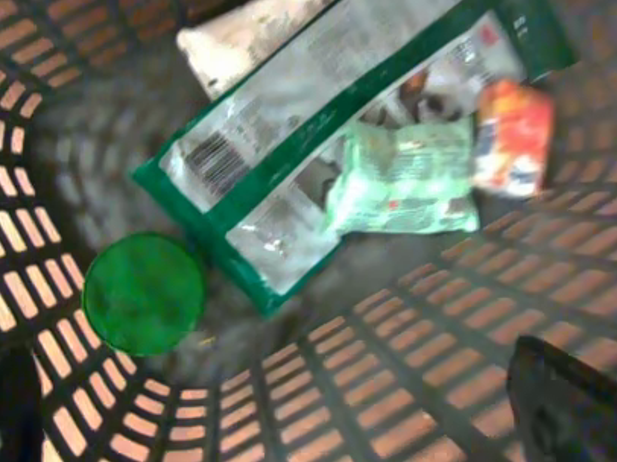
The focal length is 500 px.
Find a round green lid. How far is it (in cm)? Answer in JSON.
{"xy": [143, 292], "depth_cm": 26.8}
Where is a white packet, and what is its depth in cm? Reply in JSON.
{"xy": [277, 15], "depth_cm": 33.1}
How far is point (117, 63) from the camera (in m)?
0.35
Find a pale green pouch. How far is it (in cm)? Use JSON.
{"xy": [406, 178], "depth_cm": 32.1}
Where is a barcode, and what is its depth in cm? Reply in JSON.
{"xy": [215, 158], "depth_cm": 33.2}
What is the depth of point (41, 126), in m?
0.34
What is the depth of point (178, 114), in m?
0.36
